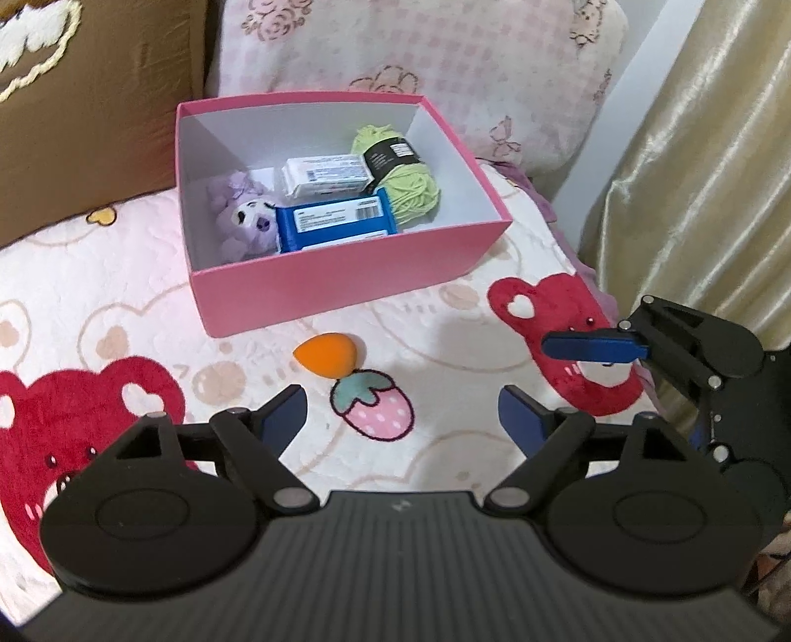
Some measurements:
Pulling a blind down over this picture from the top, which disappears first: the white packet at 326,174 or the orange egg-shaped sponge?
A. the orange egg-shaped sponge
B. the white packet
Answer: B
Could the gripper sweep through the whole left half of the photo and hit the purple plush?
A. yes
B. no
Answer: A
